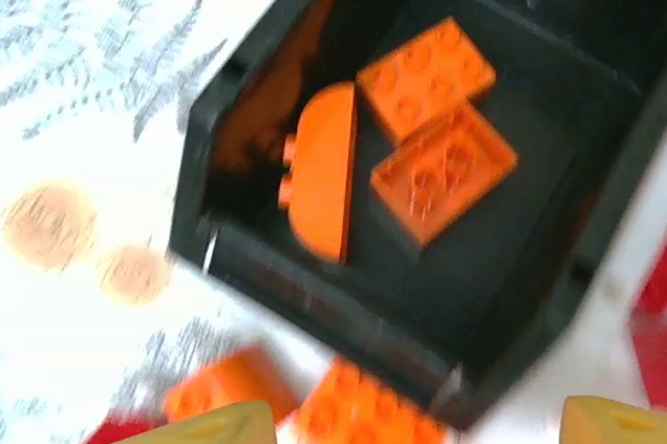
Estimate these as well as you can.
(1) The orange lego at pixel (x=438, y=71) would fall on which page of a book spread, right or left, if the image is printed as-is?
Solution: right
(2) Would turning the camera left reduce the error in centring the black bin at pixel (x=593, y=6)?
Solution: no
